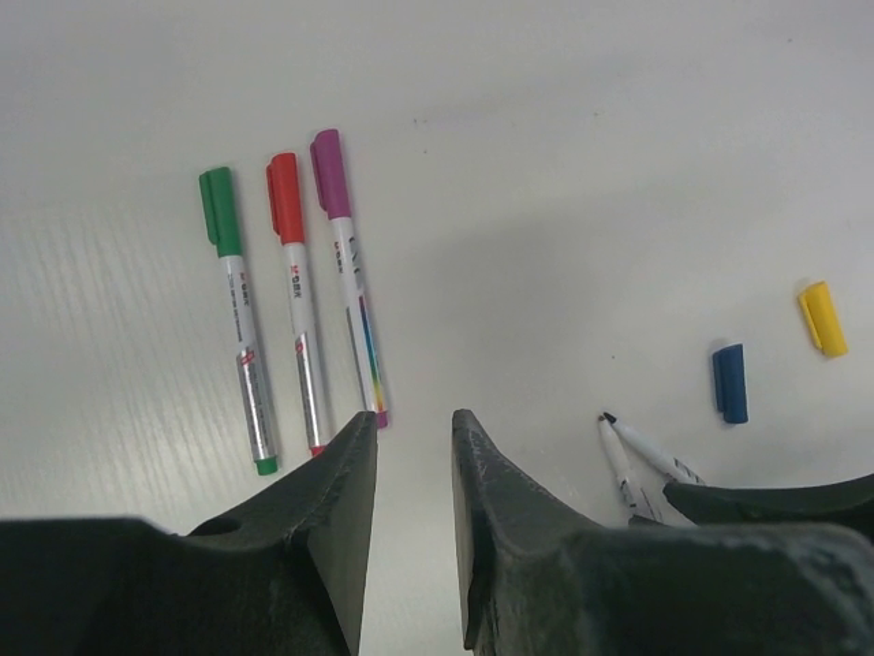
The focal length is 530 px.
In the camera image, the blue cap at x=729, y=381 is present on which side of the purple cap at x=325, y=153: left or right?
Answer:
right
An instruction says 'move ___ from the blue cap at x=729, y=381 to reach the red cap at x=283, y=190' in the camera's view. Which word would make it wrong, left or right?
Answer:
right
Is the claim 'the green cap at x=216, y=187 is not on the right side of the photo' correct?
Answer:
yes
